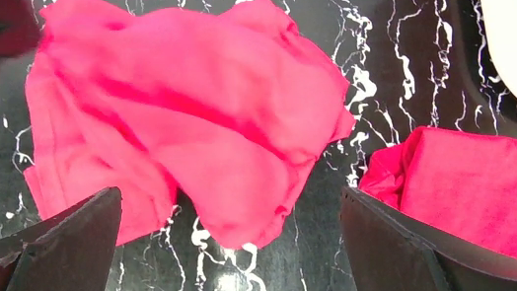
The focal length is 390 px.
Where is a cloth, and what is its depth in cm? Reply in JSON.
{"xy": [220, 108], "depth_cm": 35.7}
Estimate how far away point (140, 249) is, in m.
0.379
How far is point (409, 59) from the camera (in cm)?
44.6
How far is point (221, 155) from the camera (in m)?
0.349
